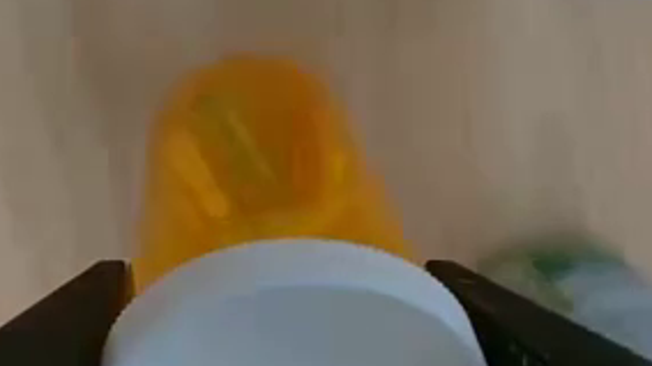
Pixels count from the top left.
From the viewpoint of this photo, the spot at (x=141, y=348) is 74 mm away.
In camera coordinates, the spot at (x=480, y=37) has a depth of 151 mm.
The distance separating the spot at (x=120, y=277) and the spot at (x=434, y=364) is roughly 42 mm.
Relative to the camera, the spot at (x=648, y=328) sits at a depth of 152 mm.
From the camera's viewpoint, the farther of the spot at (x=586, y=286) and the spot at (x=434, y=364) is the spot at (x=586, y=286).
